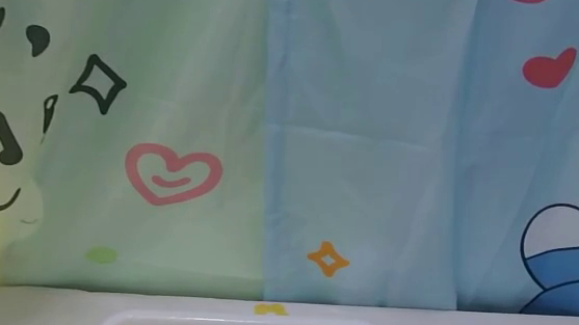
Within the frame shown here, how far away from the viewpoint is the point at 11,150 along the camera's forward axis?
58.0 cm

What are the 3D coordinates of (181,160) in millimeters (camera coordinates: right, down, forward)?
(-139, -2, 663)

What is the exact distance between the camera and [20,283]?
0.780 m

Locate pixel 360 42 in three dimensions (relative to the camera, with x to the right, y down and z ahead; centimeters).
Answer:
(7.2, -13.3, 54.2)

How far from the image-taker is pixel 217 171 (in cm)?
67.8

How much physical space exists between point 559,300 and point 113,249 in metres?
0.716

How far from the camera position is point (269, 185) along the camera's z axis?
0.675m

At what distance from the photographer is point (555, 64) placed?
587 millimetres

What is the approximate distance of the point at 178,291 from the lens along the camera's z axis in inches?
30.96

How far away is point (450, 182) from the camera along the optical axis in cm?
64.3

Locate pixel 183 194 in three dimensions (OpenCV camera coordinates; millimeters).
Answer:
(-144, 49, 697)

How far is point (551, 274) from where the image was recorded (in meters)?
0.785

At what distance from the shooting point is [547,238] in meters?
0.746
